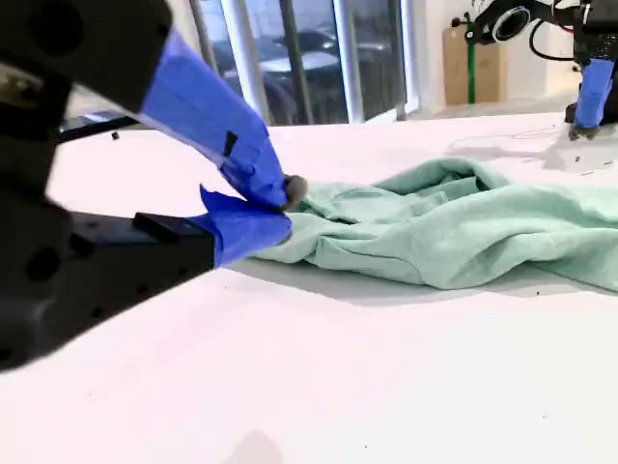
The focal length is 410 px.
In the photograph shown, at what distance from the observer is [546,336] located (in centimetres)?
16.2

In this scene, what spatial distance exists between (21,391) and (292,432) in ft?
0.388

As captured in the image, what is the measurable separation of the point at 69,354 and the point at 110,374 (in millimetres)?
34

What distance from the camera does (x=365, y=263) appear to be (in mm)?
213

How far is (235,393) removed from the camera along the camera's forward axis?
153 mm

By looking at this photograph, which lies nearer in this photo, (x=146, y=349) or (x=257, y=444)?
(x=257, y=444)

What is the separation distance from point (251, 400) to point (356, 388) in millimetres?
37

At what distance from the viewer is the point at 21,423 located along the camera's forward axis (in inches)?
6.02

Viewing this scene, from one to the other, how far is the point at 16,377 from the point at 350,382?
143 millimetres

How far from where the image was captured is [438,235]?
204 millimetres

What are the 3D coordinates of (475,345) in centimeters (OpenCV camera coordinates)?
(5.6, 5.2, 16.2)

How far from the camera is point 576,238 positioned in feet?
0.634

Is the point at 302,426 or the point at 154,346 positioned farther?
the point at 154,346

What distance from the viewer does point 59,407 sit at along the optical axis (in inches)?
6.28

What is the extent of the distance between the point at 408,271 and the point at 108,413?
5.46 inches

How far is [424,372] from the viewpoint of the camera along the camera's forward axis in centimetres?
15.1

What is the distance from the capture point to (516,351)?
15.6 cm

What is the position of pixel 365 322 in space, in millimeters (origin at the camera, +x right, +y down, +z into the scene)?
(16, 49, 185)

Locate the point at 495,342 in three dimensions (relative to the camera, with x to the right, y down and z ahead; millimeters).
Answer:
(64, 51, 162)

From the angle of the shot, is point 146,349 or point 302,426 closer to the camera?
point 302,426

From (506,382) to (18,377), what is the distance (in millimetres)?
195
